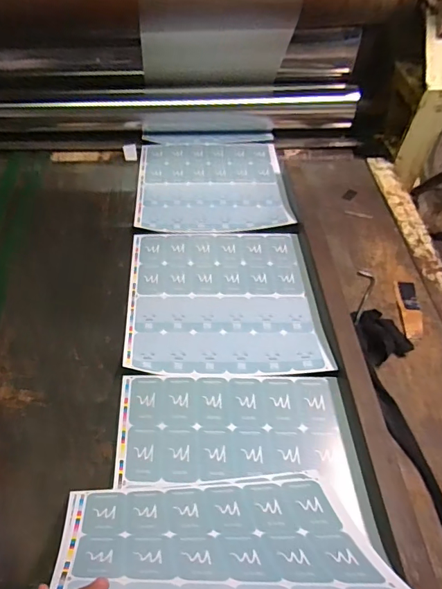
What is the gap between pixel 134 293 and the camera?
34.35 inches

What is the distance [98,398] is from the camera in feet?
2.25

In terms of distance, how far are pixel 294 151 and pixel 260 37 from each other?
27.5cm

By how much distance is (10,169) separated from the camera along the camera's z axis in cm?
116.0

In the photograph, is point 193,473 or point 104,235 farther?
point 104,235

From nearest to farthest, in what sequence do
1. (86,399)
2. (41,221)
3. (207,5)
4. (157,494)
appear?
(157,494), (86,399), (41,221), (207,5)

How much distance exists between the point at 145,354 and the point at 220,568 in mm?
404

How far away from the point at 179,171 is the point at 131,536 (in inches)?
37.36

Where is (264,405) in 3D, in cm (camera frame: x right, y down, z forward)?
(6.7, 18.6, 70.9)

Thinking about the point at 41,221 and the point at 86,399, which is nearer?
the point at 86,399

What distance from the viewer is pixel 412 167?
4.299 feet

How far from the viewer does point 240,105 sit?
55.36 inches

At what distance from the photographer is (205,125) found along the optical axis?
139.1 centimetres

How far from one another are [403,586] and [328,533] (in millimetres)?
100

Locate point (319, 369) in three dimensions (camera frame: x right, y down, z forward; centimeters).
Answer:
(15.9, 13.4, 76.0)

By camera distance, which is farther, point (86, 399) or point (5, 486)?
point (86, 399)

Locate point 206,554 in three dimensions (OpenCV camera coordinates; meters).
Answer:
(-0.015, 0.295, 0.451)

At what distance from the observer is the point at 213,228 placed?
104.4 centimetres

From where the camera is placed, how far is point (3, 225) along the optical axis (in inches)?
37.95

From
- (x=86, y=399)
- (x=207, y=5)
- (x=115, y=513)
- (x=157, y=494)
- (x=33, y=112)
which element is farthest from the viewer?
(x=33, y=112)

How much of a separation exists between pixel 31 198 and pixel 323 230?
0.67 meters

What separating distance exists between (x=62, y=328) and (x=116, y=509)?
376mm

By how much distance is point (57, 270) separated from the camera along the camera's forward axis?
87.4 cm
